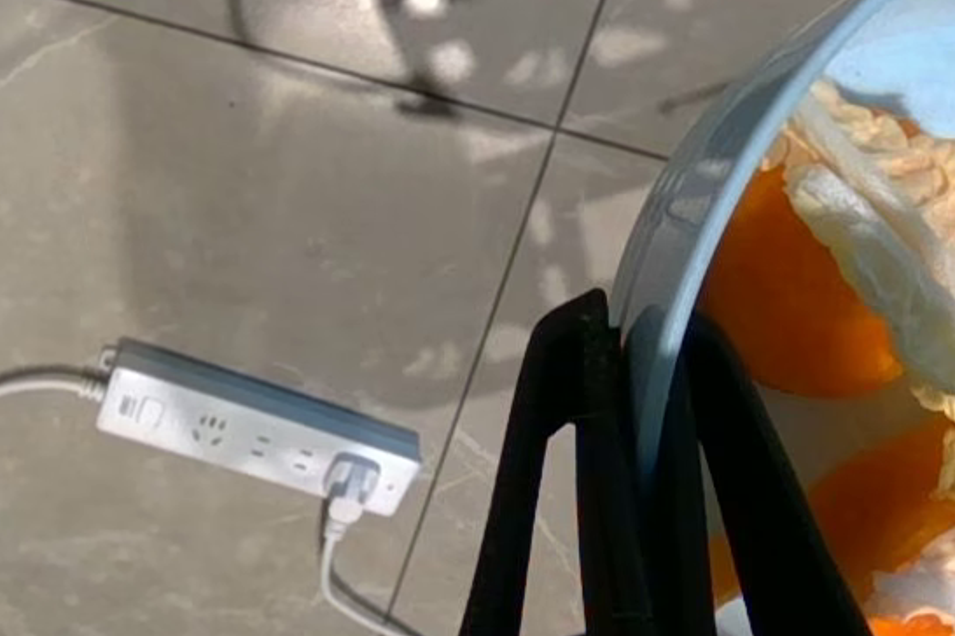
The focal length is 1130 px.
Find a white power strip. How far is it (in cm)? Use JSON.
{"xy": [189, 407], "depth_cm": 73.4}
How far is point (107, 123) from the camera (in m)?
0.655
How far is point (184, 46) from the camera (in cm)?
63.4
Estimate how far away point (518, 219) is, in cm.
71.6
